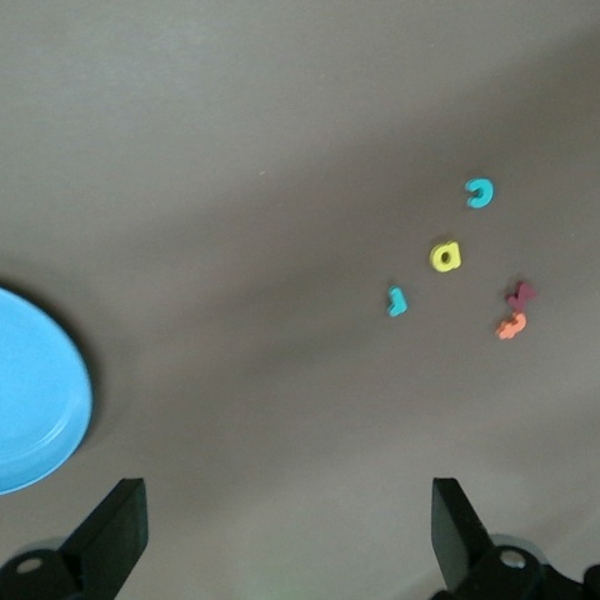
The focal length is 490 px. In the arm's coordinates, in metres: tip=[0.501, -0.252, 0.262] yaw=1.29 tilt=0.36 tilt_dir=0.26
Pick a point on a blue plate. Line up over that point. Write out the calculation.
Blue plate: at (5, 394)
Where the gripper would land: (247, 261)
Offset right in the picture ≈ -0.208 m
Offset up in the picture ≈ -0.097 m
Picture right, in the arm's axes = (cos(yaw), sin(yaw)) = (cos(1.29), sin(1.29)) = (0.277, 0.961)
Picture up, in the arm's axes = (-sin(yaw), cos(yaw)) = (-0.961, 0.277)
Move = offset right × picture right + offset up × picture up = -0.208 × (0.277, 0.961) + (-0.097) × (-0.961, 0.277) = (0.036, -0.227) m
Goal = tip + move = (0.501, -0.252) + (0.036, -0.227) = (0.537, -0.479) m
Length of the move = √(0.036² + (-0.227)²) = 0.230 m
Lined up before moving (within 0.02 m)? 0.230 ≥ 0.02, so no
